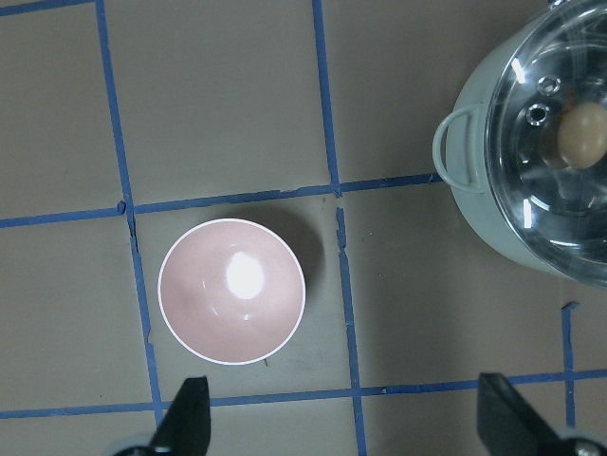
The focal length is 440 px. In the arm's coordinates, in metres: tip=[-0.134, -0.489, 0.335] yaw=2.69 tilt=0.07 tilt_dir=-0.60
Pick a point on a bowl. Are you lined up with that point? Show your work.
Bowl: pixel (232, 285)
Spot straight below the gripper: (338, 251)
Error right in the picture ≈ -0.120 m
Error up in the picture ≈ -0.038 m
Picture right, in the arm's axes = (cos(yaw), sin(yaw)) = (cos(2.69), sin(2.69)) = (-0.900, 0.436)
Picture up, in the arm's axes = (-sin(yaw), cos(yaw)) = (-0.436, -0.900)
Move = error right × picture right + error up × picture up = -0.120 × (-0.900, 0.436) + (-0.038) × (-0.436, -0.900) = (0.125, -0.018) m
Target = tip + move = (-0.134, -0.489) + (0.125, -0.018) = (-0.009, -0.507) m
Length of the move = √(0.125² + (-0.018)²) = 0.126 m
Lined up (within 0.02 m)? 0.126 ≥ 0.02, so no
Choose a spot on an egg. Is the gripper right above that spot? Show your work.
Egg: pixel (582, 128)
Spot straight below the gripper: (338, 251)
Error right in the picture ≈ 0.217 m
Error up in the picture ≈ 0.124 m
Picture right, in the arm's axes = (cos(yaw), sin(yaw)) = (cos(2.69), sin(2.69)) = (-0.900, 0.436)
Picture up, in the arm's axes = (-sin(yaw), cos(yaw)) = (-0.436, -0.900)
Move = error right × picture right + error up × picture up = 0.217 × (-0.900, 0.436) + 0.124 × (-0.436, -0.900) = (-0.249, -0.017) m
Target = tip + move = (-0.134, -0.489) + (-0.249, -0.017) = (-0.383, -0.506) m
Length of the move = √((-0.249)² + (-0.017)²) = 0.250 m
Lined up (within 0.02 m)? 0.250 ≥ 0.02, so no
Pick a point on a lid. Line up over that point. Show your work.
Lid: pixel (546, 119)
Spot straight below the gripper: (338, 251)
Error right in the picture ≈ 0.197 m
Error up in the picture ≈ 0.137 m
Picture right, in the arm's axes = (cos(yaw), sin(yaw)) = (cos(2.69), sin(2.69)) = (-0.900, 0.436)
Picture up, in the arm's axes = (-sin(yaw), cos(yaw)) = (-0.436, -0.900)
Move = error right × picture right + error up × picture up = 0.197 × (-0.900, 0.436) + 0.137 × (-0.436, -0.900) = (-0.237, -0.037) m
Target = tip + move = (-0.134, -0.489) + (-0.237, -0.037) = (-0.371, -0.526) m
Length of the move = √((-0.237)² + (-0.037)²) = 0.240 m
Lined up already (within 0.02 m)? 0.240 ≥ 0.02, so no
